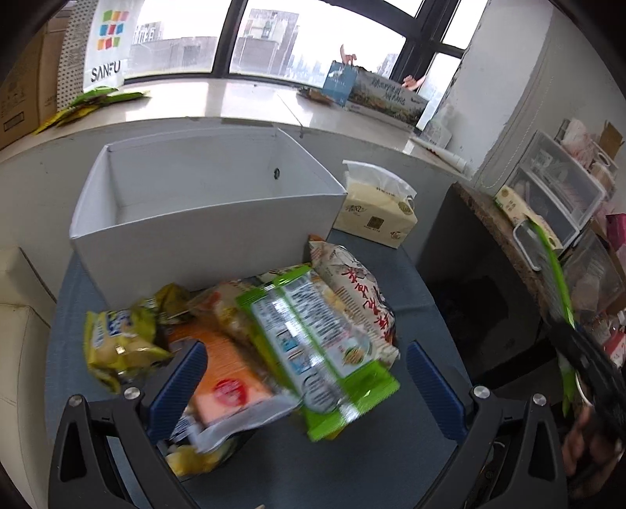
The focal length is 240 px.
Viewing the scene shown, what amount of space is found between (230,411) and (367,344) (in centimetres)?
12.9

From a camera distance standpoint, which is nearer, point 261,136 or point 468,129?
point 261,136

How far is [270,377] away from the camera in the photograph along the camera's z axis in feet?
0.613

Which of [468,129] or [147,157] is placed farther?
[468,129]

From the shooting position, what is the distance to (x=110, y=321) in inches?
6.21

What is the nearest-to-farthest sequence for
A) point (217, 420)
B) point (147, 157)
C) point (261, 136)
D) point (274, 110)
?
point (217, 420)
point (147, 157)
point (261, 136)
point (274, 110)

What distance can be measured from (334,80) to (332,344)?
851mm

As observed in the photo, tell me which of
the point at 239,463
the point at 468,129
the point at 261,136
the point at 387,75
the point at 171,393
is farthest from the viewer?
the point at 387,75

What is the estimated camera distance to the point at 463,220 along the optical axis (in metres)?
0.728

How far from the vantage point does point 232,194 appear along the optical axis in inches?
15.23

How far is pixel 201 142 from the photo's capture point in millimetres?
306

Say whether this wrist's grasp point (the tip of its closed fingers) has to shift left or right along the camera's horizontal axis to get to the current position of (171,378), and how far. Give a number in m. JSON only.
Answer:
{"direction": "left", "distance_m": 0.052}

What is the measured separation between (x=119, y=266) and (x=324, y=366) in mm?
204

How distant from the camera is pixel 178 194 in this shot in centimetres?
35.0

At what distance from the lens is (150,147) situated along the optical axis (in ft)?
0.868

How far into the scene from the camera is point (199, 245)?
0.702ft

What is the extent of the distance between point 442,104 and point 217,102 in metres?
0.744

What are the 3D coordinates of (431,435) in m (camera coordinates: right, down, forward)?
(0.156, 0.209, 0.224)

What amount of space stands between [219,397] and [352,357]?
0.354 ft

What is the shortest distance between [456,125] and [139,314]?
36.41 inches

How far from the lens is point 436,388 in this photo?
3.03 inches

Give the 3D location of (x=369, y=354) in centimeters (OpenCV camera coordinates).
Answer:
(5.3, 7.2, 19.5)

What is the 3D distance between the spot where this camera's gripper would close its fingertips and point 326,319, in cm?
7.4

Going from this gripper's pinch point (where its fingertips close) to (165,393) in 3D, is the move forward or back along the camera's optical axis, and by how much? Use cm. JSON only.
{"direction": "back", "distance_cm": 6.4}

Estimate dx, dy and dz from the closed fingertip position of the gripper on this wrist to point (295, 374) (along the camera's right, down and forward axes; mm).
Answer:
(-10, 46, 46)

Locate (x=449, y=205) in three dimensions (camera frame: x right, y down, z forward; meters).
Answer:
(0.444, -0.206, 0.645)

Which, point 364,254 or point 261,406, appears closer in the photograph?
point 261,406
